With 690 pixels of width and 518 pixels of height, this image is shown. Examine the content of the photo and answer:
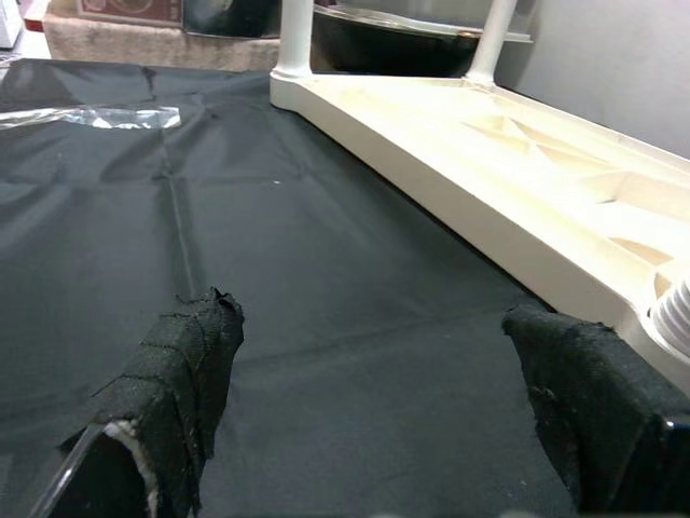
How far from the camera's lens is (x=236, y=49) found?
3.093 ft

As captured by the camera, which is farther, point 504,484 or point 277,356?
point 277,356

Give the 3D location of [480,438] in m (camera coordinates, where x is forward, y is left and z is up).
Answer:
(0.205, -0.061, -0.084)

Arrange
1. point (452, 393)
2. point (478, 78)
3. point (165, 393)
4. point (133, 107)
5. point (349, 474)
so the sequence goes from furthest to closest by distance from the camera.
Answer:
point (478, 78) > point (133, 107) > point (452, 393) > point (349, 474) > point (165, 393)

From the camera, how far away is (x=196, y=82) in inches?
23.53

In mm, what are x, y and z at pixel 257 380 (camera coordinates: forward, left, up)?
(213, 45, -59)

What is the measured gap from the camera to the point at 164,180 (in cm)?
35.7

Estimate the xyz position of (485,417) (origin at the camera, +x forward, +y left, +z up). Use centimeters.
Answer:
(21.6, -6.7, -7.8)

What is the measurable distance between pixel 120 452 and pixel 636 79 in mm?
860

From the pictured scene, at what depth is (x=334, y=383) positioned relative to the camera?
21.9cm

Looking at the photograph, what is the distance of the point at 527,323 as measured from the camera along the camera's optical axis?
0.10 m

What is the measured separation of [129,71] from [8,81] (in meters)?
0.14

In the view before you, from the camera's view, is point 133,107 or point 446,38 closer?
point 133,107

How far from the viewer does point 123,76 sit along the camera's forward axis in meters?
0.58

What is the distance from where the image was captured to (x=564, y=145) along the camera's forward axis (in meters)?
0.52

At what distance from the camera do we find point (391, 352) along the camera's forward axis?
0.24 metres

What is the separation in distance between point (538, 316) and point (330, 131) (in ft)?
1.43

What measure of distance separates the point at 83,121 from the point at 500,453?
0.46 meters

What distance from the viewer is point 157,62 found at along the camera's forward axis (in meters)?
0.89

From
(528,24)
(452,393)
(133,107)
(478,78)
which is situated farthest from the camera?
(528,24)

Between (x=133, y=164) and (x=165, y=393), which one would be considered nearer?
(x=165, y=393)

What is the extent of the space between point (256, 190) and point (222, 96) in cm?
26.2

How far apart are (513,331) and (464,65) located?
2.488ft
